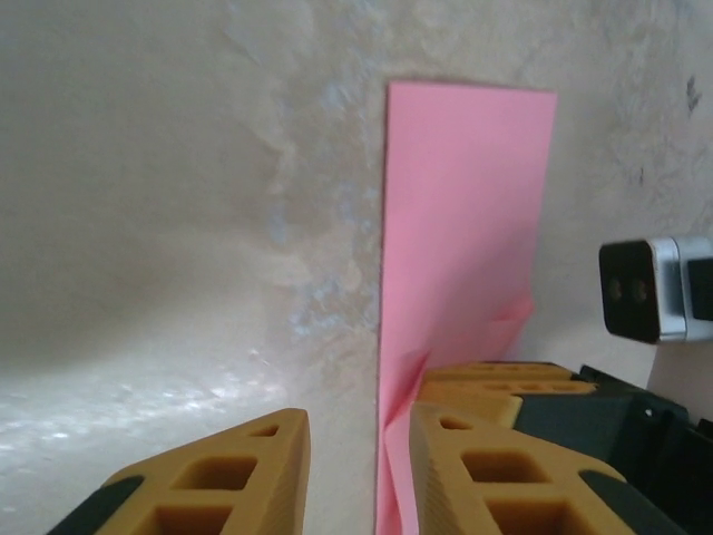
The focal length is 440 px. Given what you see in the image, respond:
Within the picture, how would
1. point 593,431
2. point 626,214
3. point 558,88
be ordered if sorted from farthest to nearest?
1. point 626,214
2. point 558,88
3. point 593,431

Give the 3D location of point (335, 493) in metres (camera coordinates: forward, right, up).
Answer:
(0.169, -0.006, -0.090)

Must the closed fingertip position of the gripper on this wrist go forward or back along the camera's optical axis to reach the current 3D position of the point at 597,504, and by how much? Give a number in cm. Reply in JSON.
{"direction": "back", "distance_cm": 3.8}

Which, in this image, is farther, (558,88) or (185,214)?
(558,88)

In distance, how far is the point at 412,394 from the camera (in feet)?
0.585

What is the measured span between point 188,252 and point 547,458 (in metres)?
0.089

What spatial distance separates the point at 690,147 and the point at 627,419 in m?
0.260

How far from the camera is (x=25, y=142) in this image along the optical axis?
3.28 inches

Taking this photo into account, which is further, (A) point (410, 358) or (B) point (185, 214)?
(A) point (410, 358)

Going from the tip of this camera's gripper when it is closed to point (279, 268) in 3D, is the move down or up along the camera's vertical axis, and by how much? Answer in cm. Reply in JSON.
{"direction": "up", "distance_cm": 3.3}

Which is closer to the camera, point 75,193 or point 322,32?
point 75,193

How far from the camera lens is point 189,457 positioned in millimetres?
70

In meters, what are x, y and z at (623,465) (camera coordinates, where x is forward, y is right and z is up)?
(0.146, 0.092, -0.068)

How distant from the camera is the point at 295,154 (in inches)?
4.70

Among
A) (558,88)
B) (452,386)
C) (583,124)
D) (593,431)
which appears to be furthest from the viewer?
(583,124)

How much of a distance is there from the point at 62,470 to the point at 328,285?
83 millimetres

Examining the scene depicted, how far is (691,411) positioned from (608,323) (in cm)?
4.9

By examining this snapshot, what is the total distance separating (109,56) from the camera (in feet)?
0.288

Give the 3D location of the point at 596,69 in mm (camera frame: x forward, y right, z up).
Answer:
(203, 115, 92)

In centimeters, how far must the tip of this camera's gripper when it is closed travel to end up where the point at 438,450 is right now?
2.7

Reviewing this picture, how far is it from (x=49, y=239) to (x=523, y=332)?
210 mm

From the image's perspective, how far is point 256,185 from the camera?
115 mm

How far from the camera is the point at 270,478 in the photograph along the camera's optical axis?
6.3 centimetres

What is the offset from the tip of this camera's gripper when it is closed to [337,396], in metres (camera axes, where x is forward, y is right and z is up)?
(0.061, -0.006, -0.013)

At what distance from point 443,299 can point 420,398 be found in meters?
0.041

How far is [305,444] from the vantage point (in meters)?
0.091

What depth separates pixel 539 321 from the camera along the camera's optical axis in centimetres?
23.6
